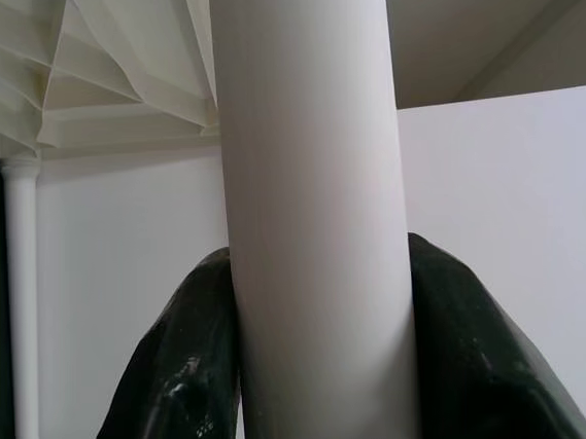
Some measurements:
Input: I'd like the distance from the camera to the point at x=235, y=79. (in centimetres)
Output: 7.1
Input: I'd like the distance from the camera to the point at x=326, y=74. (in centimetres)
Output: 6.6
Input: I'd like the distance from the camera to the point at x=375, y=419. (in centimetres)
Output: 6.5
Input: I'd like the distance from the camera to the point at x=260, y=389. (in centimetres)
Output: 7.0
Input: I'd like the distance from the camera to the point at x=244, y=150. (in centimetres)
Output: 7.0
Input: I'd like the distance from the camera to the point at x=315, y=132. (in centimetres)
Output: 6.5
